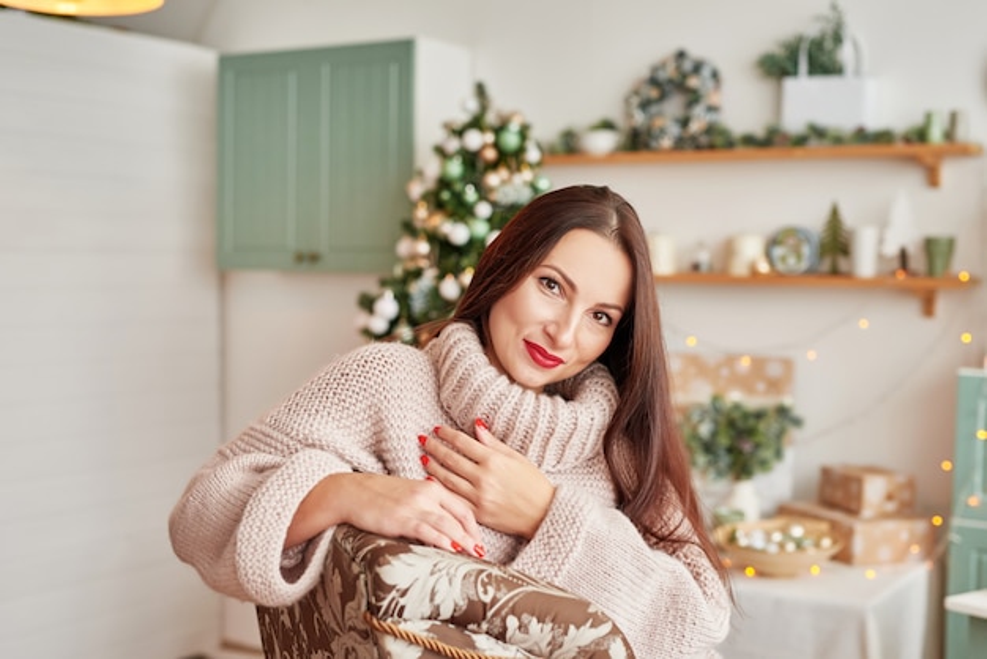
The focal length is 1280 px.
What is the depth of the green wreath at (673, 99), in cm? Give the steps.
Edge pixels: (678, 49), (677, 148)
Physical span ≈ 29.8 cm
Apparent span = √((678 - 677)² + (148 - 49)²) = 99 px
Distance from the camera = focal length × physical span / apparent span = 1280 × 29.8 / 99 = 385.3 cm
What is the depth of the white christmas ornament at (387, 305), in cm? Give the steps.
Edge pixels: (387, 288), (387, 321)
Physical span ≈ 9.5 cm
Apparent span = 321 - 288 = 33 px
Distance from the camera = focal length × physical span / apparent span = 1280 × 9.5 / 33 = 368.5 cm
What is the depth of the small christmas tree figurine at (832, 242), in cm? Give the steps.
Edge pixels: (834, 201), (834, 274)
Physical span ≈ 20.8 cm
Apparent span = 274 - 201 = 73 px
Distance from the camera = focal length × physical span / apparent span = 1280 × 20.8 / 73 = 364.7 cm
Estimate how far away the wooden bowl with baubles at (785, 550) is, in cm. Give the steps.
Edge pixels: (714, 544), (842, 544)
Physical span ≈ 32.9 cm
Apparent span = 842 - 714 = 128 px
Distance from the camera = focal length × physical span / apparent span = 1280 × 32.9 / 128 = 329.0 cm
